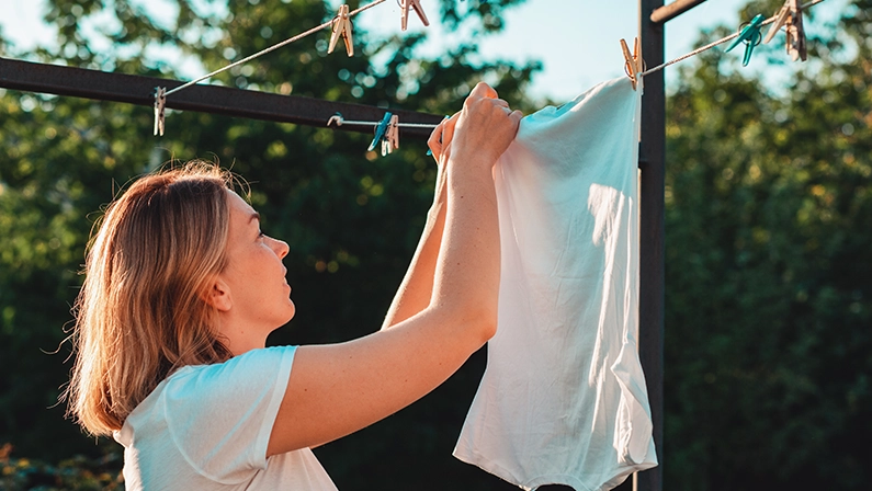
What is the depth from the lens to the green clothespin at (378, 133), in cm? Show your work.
Opposite edges: (387, 111), (372, 150)
True size across the line of sight ≈ 9.5 cm
Apparent size = √((387 − 372)² + (150 − 111)²) = 42 px
Focal length ≈ 900 px
Depth = focal length × true size / apparent size = 900 × 9.5 / 42 = 203.6 cm
